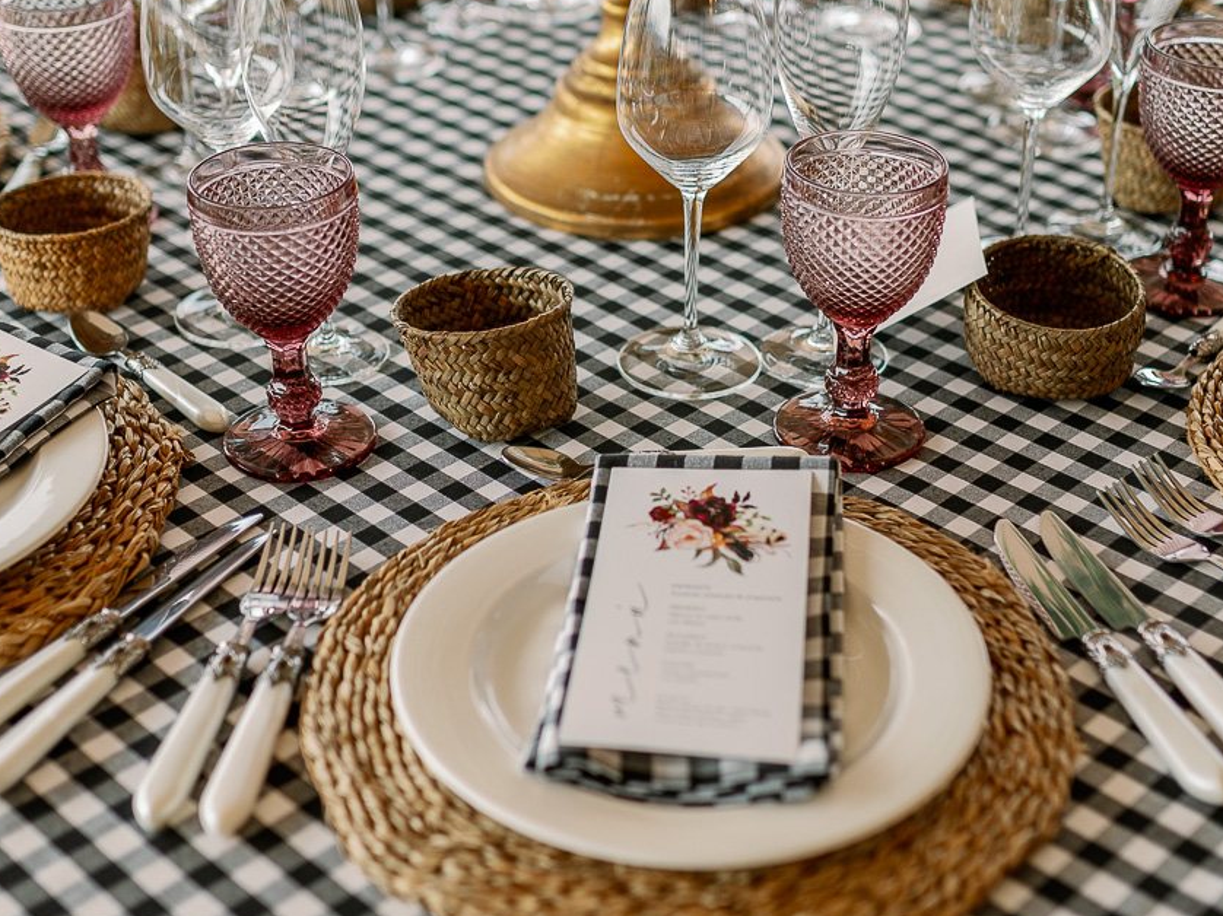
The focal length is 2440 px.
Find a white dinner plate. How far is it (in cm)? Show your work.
Location: (511, 664)
Endpoints: (393, 686), (984, 721)
Size in the image = sqrt((984 - 393)^2 + (721 - 686)^2) = 592 px
Physical size: about 25.5 cm
Distance = focal length * physical size / size in the image = 2440 * 25.5 / 592 = 105.1 cm
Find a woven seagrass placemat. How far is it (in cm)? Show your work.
Location: (683, 902)
Endpoints: (315, 783), (1058, 810)
Size in the image = sqrt((1058 - 315)^2 + (810 - 783)^2) = 743 px
Physical size: about 30.2 cm
Distance = focal length * physical size / size in the image = 2440 * 30.2 / 743 = 99.2 cm
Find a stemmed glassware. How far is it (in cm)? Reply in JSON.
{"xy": [835, 70], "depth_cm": 136.3}
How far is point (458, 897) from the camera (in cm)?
97.5
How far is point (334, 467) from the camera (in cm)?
124.8
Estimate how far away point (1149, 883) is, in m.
0.995
